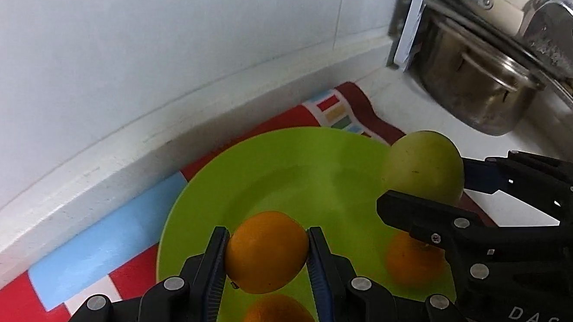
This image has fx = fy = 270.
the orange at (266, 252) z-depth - 3.8 inches
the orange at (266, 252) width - 1.2 inches
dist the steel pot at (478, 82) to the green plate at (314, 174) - 9.5 inches
